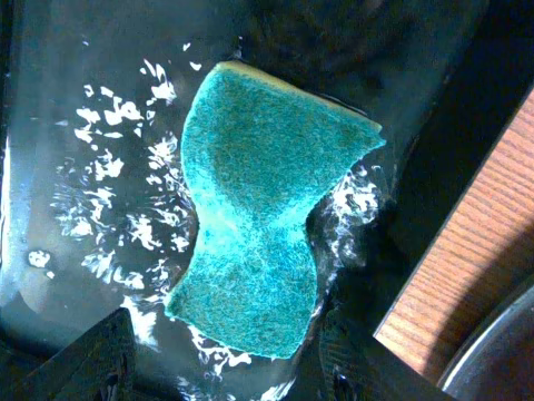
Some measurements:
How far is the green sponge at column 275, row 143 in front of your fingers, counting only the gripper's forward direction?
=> Approximately 5.0 centimeters.
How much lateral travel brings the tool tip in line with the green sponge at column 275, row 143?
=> Something like 1.7 centimeters right.
